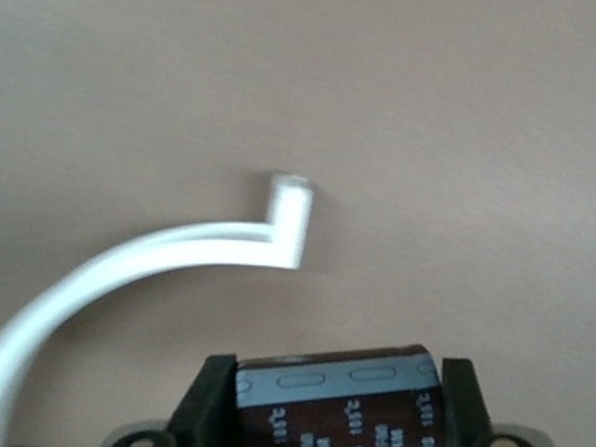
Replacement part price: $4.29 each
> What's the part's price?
$4.29 each
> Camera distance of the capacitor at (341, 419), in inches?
6
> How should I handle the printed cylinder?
Grip gently; discharge it before touching leads.
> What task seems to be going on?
Gripping or picking up a capacitor.
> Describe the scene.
A dark brown capacitor with a grey stripe and printed markings sits between black gripper fingers at the bottom edge. To the left, a blurry white curved piece with a short upright end lies on a plain beige surface.
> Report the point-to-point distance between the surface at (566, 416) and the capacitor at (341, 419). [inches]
5
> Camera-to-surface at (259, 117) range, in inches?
9
